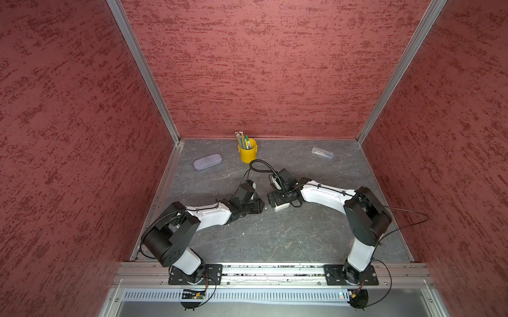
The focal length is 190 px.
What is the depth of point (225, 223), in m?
0.649
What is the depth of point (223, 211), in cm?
62.3
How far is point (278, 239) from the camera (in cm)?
84.8
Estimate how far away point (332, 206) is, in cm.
57.0
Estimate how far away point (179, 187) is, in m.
1.013
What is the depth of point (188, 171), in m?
1.079
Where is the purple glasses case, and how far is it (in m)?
(203, 162), 1.074 m
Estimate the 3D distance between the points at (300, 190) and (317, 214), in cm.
33.9
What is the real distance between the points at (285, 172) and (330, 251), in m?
0.404
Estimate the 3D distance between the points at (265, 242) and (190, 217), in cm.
45.2
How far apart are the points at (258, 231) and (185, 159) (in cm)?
59.8
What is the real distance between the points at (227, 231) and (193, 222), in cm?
43.2
